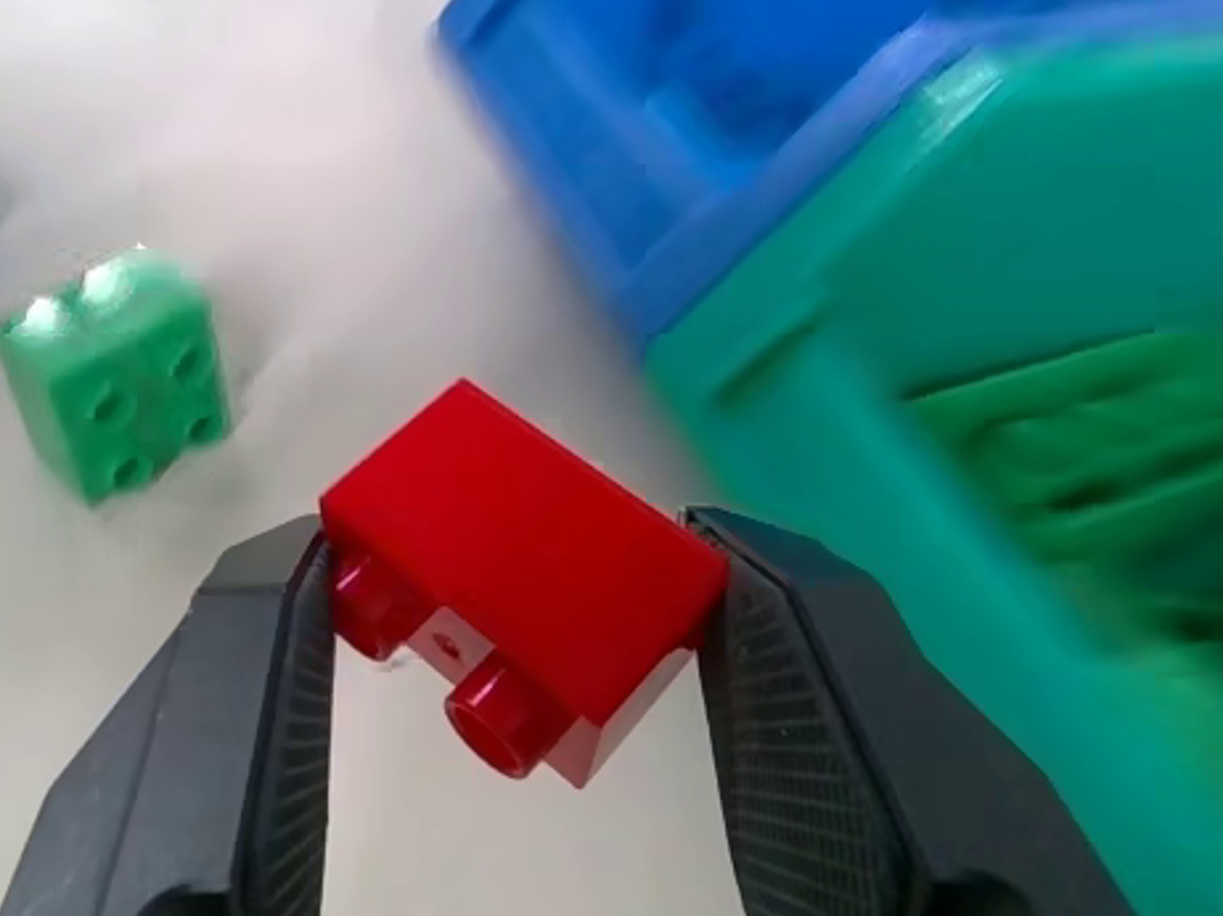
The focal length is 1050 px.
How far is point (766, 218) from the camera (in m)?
0.164
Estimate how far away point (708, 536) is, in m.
0.096
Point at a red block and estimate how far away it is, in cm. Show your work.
Pixel: (520, 578)
Opposite edges: (433, 666), (595, 466)
Apparent span = sqrt((595 - 433)^2 + (666 - 466)^2) = 257 px
True span: about 2.4 cm
Distance from the camera = focal length * true span / apparent span = 1050 * 2.4 / 257 = 9.8 cm
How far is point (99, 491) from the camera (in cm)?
18.7
